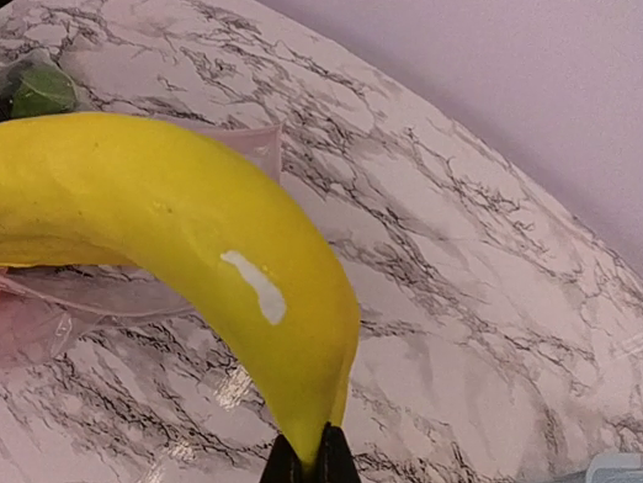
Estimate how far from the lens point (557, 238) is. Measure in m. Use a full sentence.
From the viewpoint of this photo, point (557, 238) is 0.427 m away.
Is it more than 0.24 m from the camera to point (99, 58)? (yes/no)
yes
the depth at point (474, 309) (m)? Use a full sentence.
The picture puts point (474, 309) at a depth of 0.338 m.
